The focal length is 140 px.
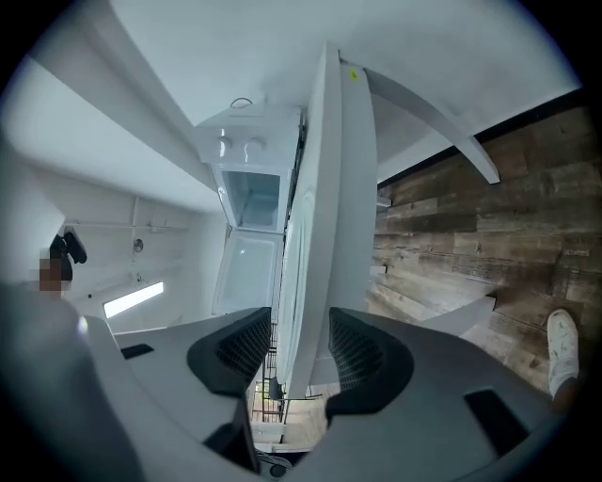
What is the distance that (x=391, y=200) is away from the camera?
971mm

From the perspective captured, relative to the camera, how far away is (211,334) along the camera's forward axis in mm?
50

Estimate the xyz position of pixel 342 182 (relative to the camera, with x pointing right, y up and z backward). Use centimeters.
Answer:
(4.1, 5.8, -13.3)

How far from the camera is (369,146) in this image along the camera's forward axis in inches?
5.55

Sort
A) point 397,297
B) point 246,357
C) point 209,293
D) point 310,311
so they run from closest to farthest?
point 246,357 → point 310,311 → point 397,297 → point 209,293

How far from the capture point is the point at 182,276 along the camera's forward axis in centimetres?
289.5

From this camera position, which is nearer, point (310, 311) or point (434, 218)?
point (310, 311)

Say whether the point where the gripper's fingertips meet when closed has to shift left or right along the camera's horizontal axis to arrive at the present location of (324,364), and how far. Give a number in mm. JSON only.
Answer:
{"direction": "right", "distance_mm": 32}

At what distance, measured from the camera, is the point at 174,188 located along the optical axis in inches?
42.71

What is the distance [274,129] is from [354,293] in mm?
316

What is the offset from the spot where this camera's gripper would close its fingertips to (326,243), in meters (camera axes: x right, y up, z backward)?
(0.029, 0.050, -0.016)

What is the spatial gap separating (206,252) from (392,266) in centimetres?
357.3

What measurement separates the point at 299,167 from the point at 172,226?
10.769 ft

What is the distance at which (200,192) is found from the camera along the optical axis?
1.229 meters

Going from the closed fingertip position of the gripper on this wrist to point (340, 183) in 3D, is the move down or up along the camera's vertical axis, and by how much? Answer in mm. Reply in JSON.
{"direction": "up", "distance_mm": 109}

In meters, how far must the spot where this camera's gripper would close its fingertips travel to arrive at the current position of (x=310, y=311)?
0.021

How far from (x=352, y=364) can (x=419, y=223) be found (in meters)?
0.952

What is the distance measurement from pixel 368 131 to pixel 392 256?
0.998m

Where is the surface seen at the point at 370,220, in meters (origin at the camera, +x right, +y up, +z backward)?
(0.070, 0.020, -0.138)

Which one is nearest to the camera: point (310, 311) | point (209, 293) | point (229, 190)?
point (310, 311)

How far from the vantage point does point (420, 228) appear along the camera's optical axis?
0.700 meters

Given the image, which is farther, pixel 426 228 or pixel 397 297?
pixel 397 297

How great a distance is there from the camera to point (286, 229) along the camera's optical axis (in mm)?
614

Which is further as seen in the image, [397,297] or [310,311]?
[397,297]

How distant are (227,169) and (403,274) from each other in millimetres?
1065

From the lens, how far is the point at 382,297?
95.5 cm

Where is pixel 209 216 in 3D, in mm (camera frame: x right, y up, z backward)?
(-2185, 573, -2995)
